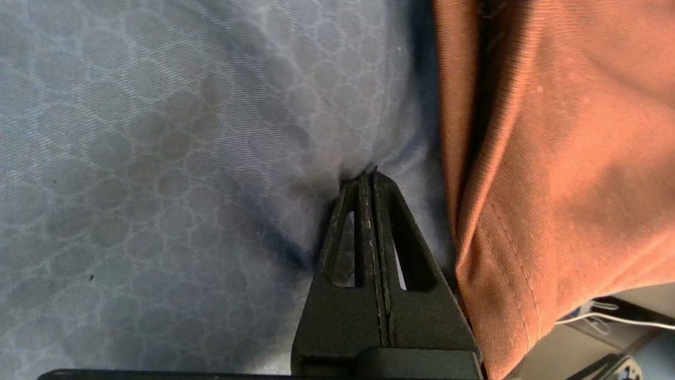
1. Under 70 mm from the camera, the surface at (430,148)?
No
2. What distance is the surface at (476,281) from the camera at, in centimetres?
From the lens, the surface at (476,281) is about 13.2 cm away.
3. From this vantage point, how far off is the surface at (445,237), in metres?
Looking through the camera, the surface at (445,237) is about 0.138 m away.
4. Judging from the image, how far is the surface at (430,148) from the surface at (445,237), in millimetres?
From the surface at (430,148) to the surface at (445,237) it is 37 mm.
